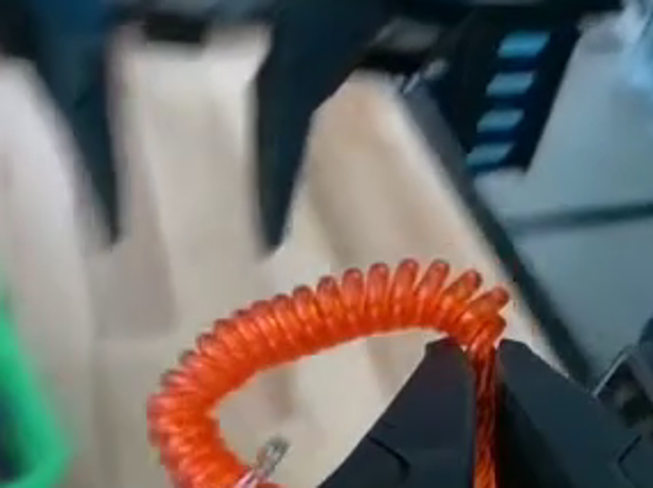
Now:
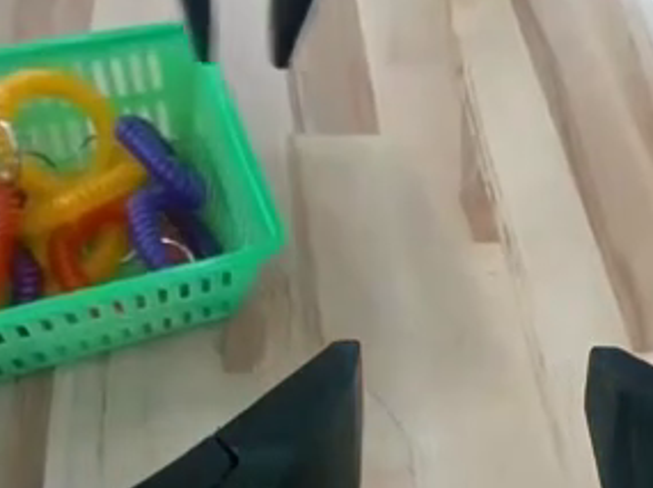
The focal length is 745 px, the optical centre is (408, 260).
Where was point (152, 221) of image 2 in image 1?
out of view
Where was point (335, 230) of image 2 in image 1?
[138, 431]
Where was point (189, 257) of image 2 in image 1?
out of view
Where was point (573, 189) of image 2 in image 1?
[367, 354]
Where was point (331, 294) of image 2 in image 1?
out of view
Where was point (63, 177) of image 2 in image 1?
out of view
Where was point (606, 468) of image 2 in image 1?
on the gripper
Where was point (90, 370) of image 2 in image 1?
out of view
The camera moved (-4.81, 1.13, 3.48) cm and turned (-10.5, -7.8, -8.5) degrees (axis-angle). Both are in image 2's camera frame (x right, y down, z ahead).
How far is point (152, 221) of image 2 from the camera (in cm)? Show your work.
Match in image 1: out of view, so can't triangulate
Depth by eye ≈ 25.8 cm
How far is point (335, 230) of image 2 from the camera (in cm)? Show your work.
Match in image 1: (138, 431)
Lens distortion: small
With the camera's turn undone = (138, 431) rotated by (10.5, 7.8, 8.5) degrees = (241, 256)
Parallax in x = 241 − 335 = -94 px
Pixels from centre = 241 − 408 = -167 px
Depth = (focal length × move right − pixels from centre × move ahead) / parallax = (745 × (-4.81) − (-167) × 3.48) / (-94) = (-3583.45 − (-581.16)) / (-94) = -3002.29 / (-94) = 31.9 cm
